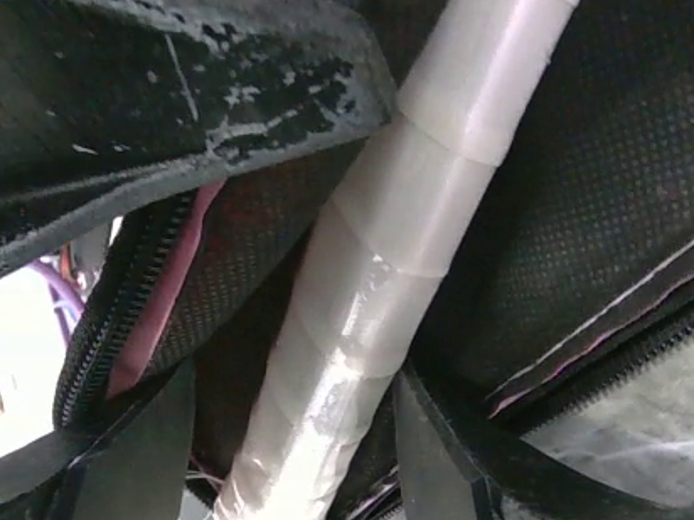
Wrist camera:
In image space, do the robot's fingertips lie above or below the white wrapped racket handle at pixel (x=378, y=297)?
below
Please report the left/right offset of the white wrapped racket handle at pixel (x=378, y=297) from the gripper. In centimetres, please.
1.6 right
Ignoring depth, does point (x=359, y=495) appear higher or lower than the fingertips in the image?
lower
